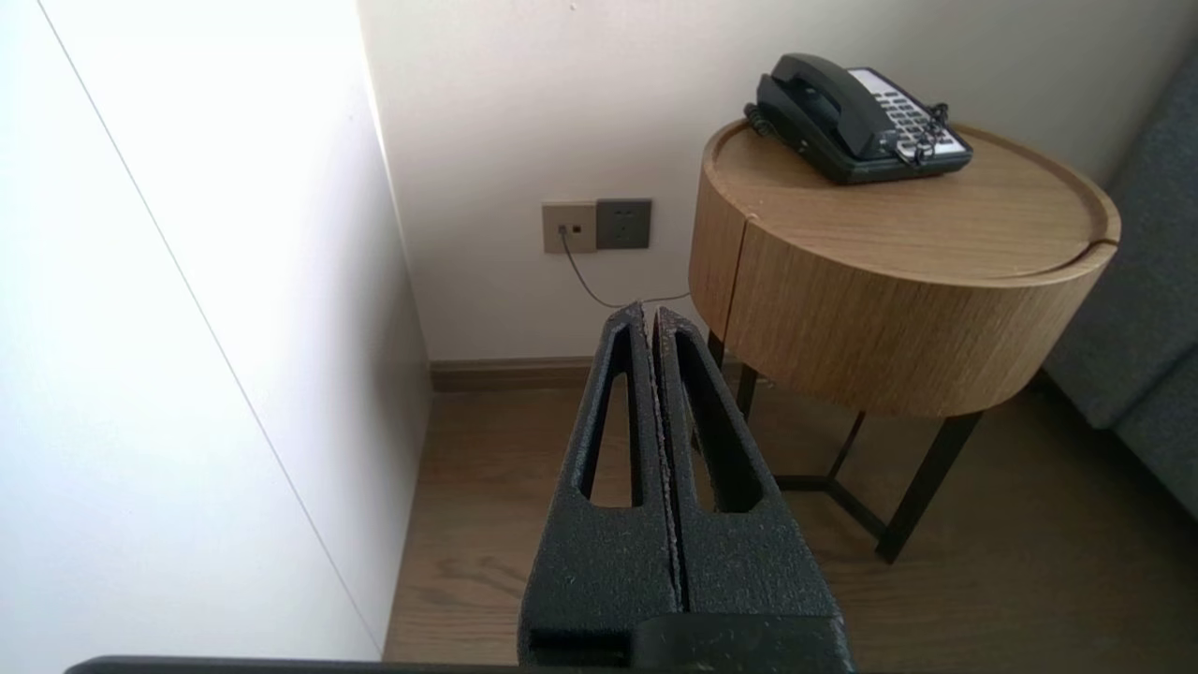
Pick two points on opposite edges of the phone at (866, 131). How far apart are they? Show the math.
Actual size ~ 23.5 cm
Edge pixels: (760, 80), (948, 171)
Apparent size = sqrt((948 - 760)**2 + (171 - 80)**2) = 209 px
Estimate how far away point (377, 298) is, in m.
0.841
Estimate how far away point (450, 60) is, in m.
0.789
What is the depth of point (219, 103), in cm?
43.7
